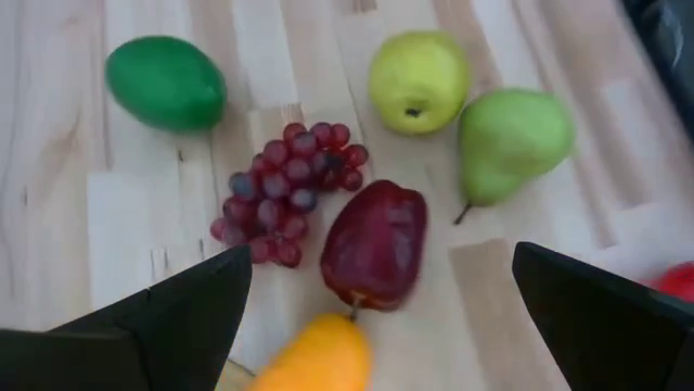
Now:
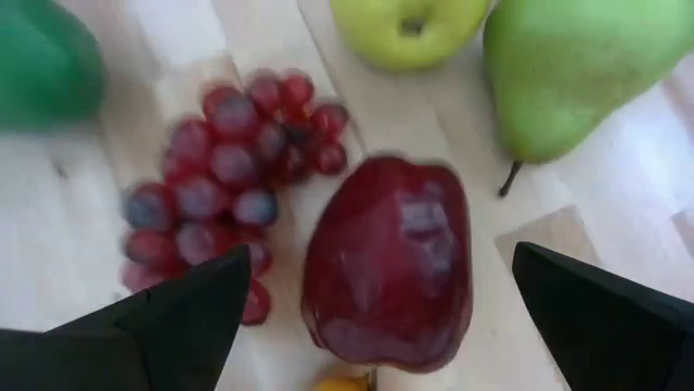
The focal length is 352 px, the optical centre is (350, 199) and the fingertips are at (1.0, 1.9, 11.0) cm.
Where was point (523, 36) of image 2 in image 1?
[477, 128]
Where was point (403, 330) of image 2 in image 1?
[378, 273]
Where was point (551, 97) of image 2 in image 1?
[491, 166]
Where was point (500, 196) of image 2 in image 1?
[456, 223]
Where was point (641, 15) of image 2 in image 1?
[540, 130]
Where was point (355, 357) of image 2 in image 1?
[346, 285]
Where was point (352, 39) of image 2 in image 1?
[378, 111]
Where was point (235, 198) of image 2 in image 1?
[293, 191]
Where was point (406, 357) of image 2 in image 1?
[377, 288]
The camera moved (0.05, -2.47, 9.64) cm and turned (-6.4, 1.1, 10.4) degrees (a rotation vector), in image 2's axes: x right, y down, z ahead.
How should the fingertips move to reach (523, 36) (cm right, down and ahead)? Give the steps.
In image 1: (477, 128)
Lens distortion: small
Without the rotation = (477, 128) rotated by (6.4, -1.1, -10.4) degrees = (455, 65)
Shift in x = 455 - 523 = -68 px
Pixels from centre = 455 - 350 = 105 px
Depth = (focal length * move right - pixels from centre * move ahead) / shift = (352 * 0.05 - 105 * 9.64) / (-68) = (17.6 - 1012.2) / (-68) = -994.6 / (-68) = 14.6 cm
Right of the camera = (x - centre x) * depth / focal length = (523 - 350) * 14.6 / 352 = 7.2 cm
Down from the camera = (y - centre y) * depth / focal length = (36 - 199) * 14.6 / 352 = -6.8 cm
From the fingertips = (right, down, depth) - fingertips = (7.2, -6.8, 14.6) - (1.0, 1.9, 11.0) = (6.2, -8.7, 3.6) cm
Between the fingers? no
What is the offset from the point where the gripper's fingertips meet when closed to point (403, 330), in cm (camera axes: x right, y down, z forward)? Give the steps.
In image 1: (378, 273)
Lens distortion: small
Without the rotation = (378, 273) rotated by (6.4, -1.1, -10.4) degrees = (380, 227)
Shift in y = 227 - 330 = -103 px
Pixels from centre = 227 - 199 = 28 px
Depth = (focal length * move down - pixels from centre * move ahead) / shift = (352 * (-2.47) - 28 * 9.64) / (-103) = (-869.44 - 269.92) / (-103) = -1139.36 / (-103) = 11.1 cm
Right of the camera = (x - centre x) * depth / focal length = (403 - 350) * 11.1 / 352 = 1.7 cm
Down from the camera = (y - centre y) * depth / focal length = (330 - 199) * 11.1 / 352 = 4.1 cm
From the fingertips = (right, down, depth) - fingertips = (1.7, 4.1, 11.1) - (1.0, 1.9, 11.0) = (0.7, 2.2, 0.1) cm
Between the fingers? no
